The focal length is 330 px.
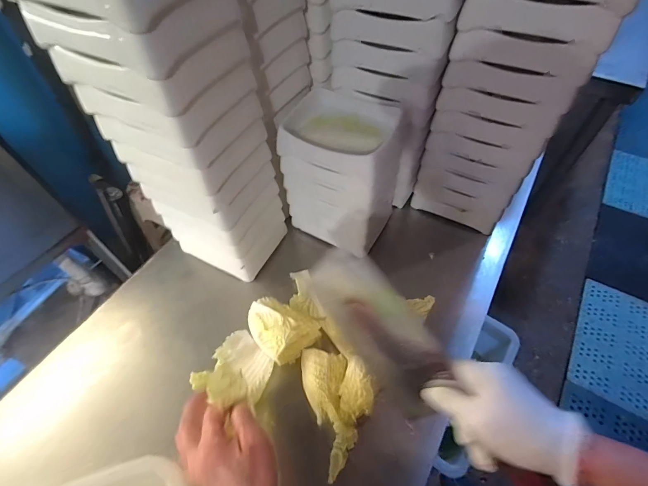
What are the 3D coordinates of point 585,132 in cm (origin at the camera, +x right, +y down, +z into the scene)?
(78.3, -33.2, 98.9)

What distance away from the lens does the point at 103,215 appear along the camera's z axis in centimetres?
119.8

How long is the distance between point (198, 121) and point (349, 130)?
0.701ft

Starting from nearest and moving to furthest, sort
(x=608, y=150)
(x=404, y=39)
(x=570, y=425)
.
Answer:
1. (x=570, y=425)
2. (x=404, y=39)
3. (x=608, y=150)

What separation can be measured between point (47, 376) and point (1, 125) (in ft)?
2.632

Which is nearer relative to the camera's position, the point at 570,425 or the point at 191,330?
the point at 570,425

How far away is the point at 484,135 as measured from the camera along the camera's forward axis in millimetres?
467

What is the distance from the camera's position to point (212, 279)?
1.932ft

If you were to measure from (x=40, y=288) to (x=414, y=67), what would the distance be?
4.086 feet

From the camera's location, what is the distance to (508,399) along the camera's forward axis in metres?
0.293

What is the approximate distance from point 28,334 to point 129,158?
1.000 metres

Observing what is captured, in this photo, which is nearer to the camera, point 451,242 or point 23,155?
point 451,242

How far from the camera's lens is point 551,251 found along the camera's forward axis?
139.6 cm

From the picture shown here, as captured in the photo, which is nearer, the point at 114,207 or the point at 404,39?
the point at 404,39

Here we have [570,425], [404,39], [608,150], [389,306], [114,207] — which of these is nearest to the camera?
[570,425]

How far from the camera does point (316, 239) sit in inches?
24.13

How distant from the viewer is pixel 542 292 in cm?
130.1

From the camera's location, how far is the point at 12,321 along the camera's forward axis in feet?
3.238

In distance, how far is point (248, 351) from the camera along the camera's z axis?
0.485 meters

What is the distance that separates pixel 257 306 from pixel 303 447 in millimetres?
198

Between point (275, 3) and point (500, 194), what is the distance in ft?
1.378

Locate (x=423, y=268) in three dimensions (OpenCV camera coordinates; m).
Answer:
(0.213, 0.055, 0.707)

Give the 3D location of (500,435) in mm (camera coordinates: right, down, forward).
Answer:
(153, 166, 285)
